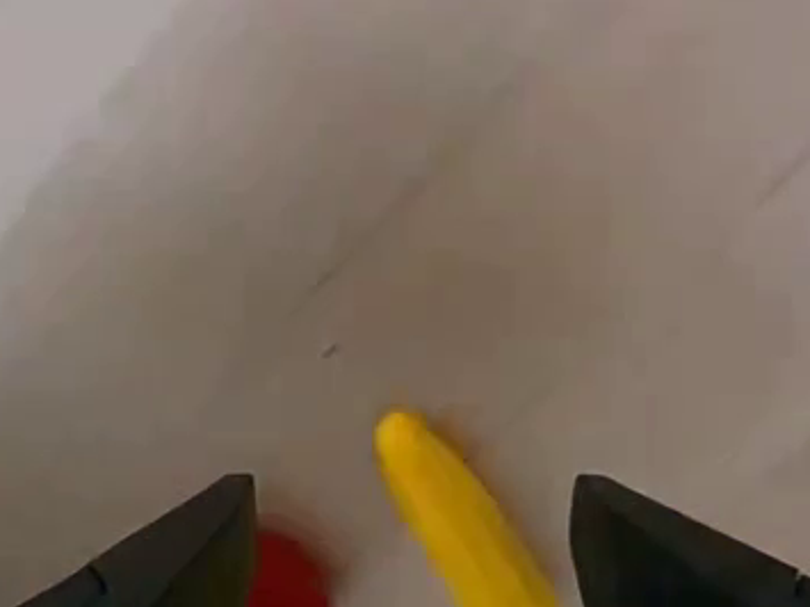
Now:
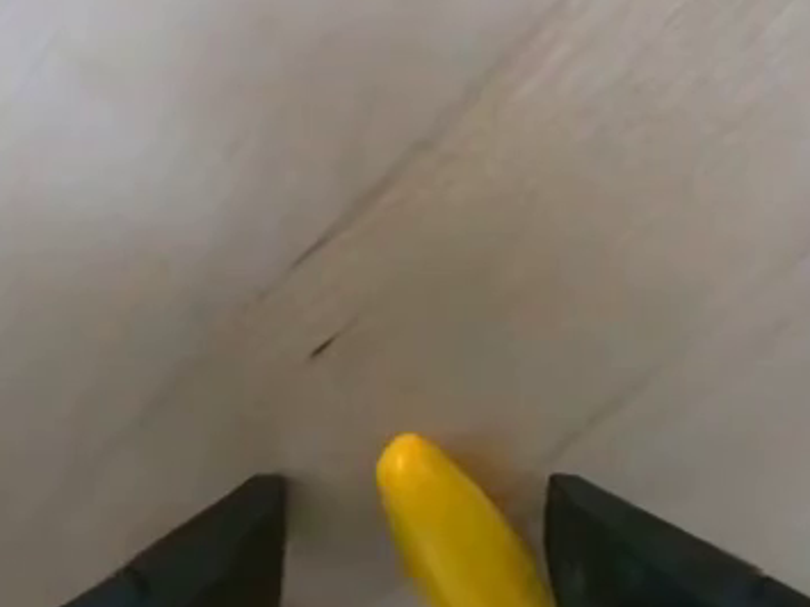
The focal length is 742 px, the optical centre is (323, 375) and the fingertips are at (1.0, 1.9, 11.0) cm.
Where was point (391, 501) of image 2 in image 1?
[386, 463]
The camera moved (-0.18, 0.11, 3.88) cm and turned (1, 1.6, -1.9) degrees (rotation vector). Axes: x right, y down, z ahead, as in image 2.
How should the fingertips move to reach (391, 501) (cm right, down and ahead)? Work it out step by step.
In image 1: (386, 463)
Lens distortion: small
With the camera's turn undone = (386, 463) rotated by (-1, -1.6, 1.9) degrees = (362, 478)
Disparity in x = 362 - 391 = -29 px
Pixels from centre = 362 - 323 = 39 px
Depth = (focal length * move right - pixels from centre * move ahead) / disparity = (742 * (-0.18) - 39 * 3.88) / (-29) = (-133.56 - 151.32) / (-29) = -284.88 / (-29) = 9.8 cm
Right of the camera = (x - centre x) * depth / focal length = (391 - 323) * 9.8 / 742 = 0.9 cm
Down from the camera = (y - centre y) * depth / focal length = (501 - 375) * 9.8 / 742 = 1.7 cm
From the fingertips = (right, down, depth) - fingertips = (0.9, 1.7, 9.8) - (1.0, 1.9, 11.0) = (-0.1, -0.2, -1.2) cm
Between the fingers? yes
